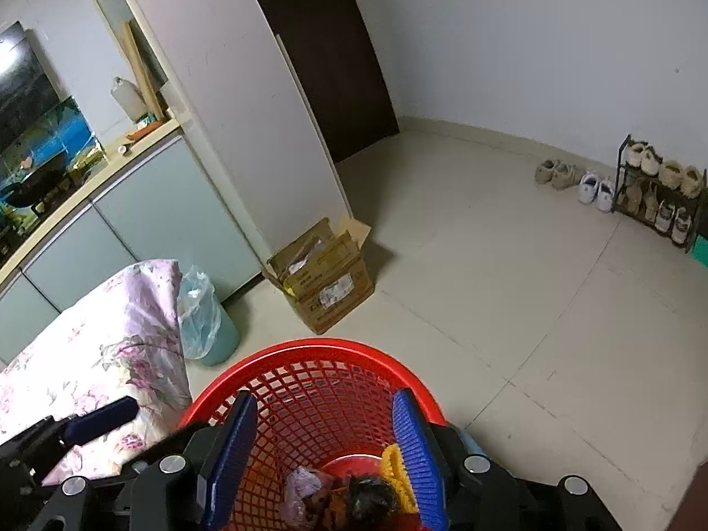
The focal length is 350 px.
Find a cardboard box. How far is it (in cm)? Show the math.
Location: (321, 271)
Endpoints: (289, 302), (365, 240)
Size in the image = sqrt((365 - 289)^2 + (302 - 240)^2) = 98 px
Physical size: about 30.5 cm
Distance = focal length * physical size / size in the image = 350 * 30.5 / 98 = 108.9 cm
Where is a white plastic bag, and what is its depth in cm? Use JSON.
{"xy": [198, 306], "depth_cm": 107.4}
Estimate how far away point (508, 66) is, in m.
1.170
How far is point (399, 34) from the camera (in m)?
1.482
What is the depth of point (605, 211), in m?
1.033
